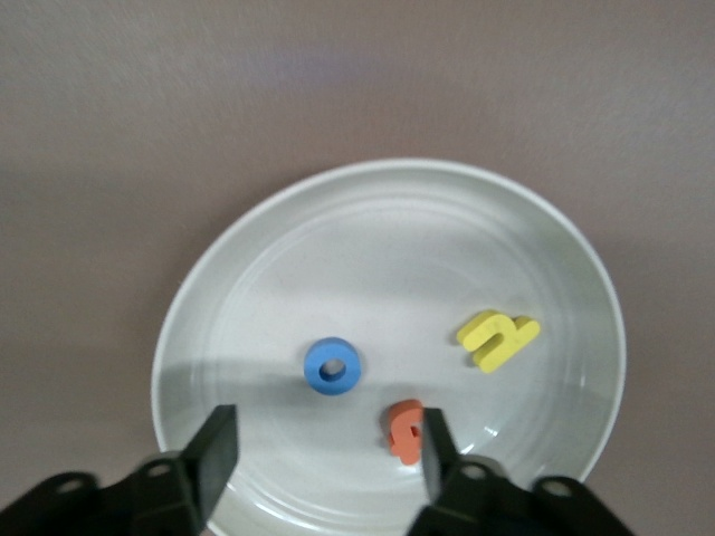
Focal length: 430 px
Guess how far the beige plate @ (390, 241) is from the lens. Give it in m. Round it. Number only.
0.18

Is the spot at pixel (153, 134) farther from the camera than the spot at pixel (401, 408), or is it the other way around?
spot at pixel (401, 408)

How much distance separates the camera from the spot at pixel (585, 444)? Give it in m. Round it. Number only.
0.20

